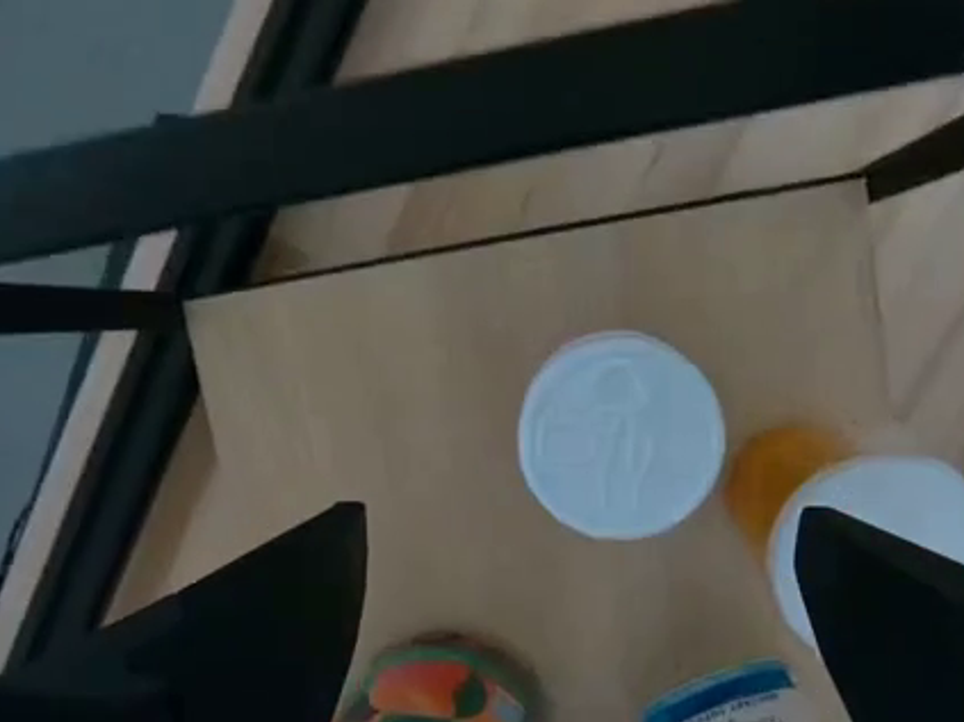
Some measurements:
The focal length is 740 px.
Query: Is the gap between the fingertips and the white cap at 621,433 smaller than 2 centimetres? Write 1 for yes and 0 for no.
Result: 0
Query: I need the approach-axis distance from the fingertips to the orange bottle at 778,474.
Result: 2.5 inches.
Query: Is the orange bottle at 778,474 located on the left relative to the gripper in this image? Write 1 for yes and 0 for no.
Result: 0
